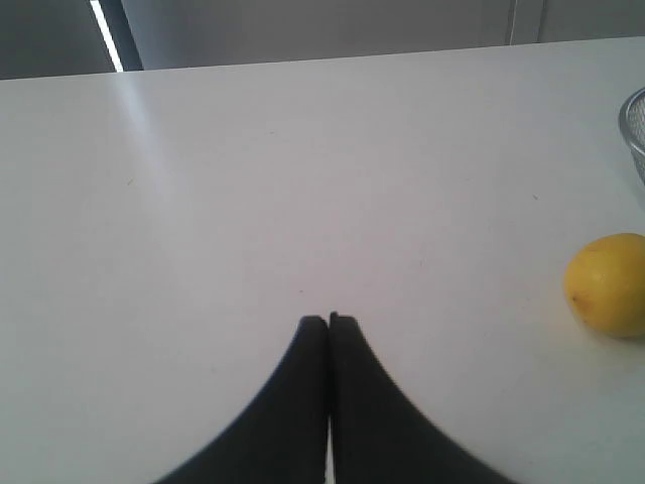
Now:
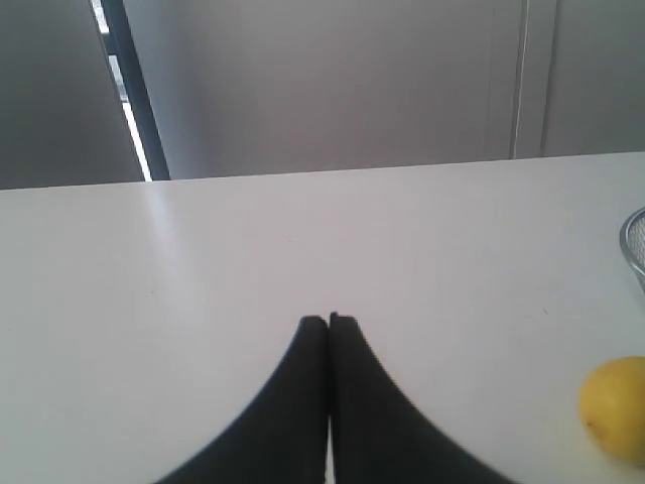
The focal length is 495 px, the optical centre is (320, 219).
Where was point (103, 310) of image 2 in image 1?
[78, 201]
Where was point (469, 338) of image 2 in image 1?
[456, 223]
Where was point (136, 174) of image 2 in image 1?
[105, 65]
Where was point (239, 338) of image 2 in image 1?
[221, 227]
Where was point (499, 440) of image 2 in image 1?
[482, 316]
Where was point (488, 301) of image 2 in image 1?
[477, 188]
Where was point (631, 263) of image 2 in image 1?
[630, 143]
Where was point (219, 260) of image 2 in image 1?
[198, 152]
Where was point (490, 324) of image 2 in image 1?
[478, 210]
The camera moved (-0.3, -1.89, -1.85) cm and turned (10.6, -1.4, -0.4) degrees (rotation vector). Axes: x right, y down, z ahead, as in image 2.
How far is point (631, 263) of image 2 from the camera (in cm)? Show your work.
Same point in image 1: (630, 143)
Lens distortion: small
Corrected for the turn = (630, 143) rotated by (-10.6, 1.4, 0.4) degrees = (644, 237)
Shift in y = 237 - 263 = -26 px
Pixels from centre = 237 - 219 = 18 px
Depth = (focal length × move down - pixels from centre × move ahead) / shift = (495 × (-1.89) - 18 × (-1.85)) / (-26) = (-935.55 - (-33.3)) / (-26) = -902.25 / (-26) = 34.7 cm
